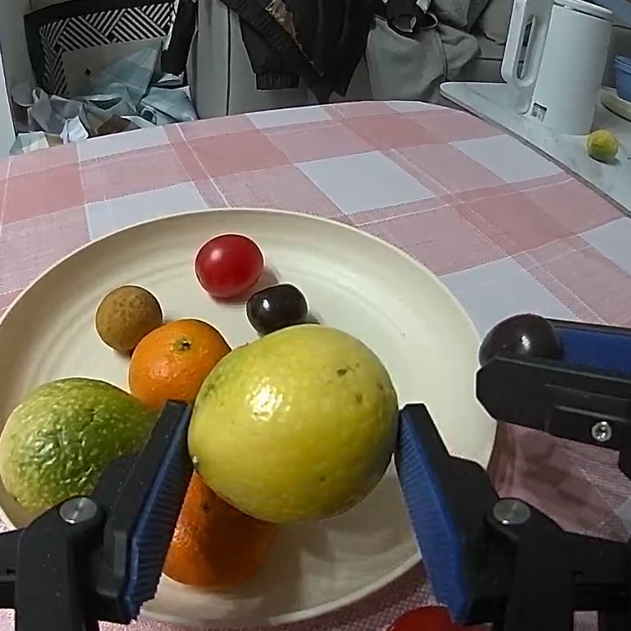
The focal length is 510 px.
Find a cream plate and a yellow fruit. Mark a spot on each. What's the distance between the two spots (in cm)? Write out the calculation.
Cream plate: pixel (365, 288), depth: about 23.5 cm
Yellow fruit: pixel (292, 425), depth: about 9.0 cm
Gap across the image: about 4.1 cm
Depth gap = 23.5 - 9.0 = 14.5 cm
Total distance = sqrt(gap across the image^2 + depth gap^2) = sqrt(4.1^2 + 14.5^2) = 15.1 cm
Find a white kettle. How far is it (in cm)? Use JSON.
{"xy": [556, 51], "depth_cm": 64.7}
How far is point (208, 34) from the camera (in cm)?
109.6
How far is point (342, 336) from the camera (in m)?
0.110
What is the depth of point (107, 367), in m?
0.198
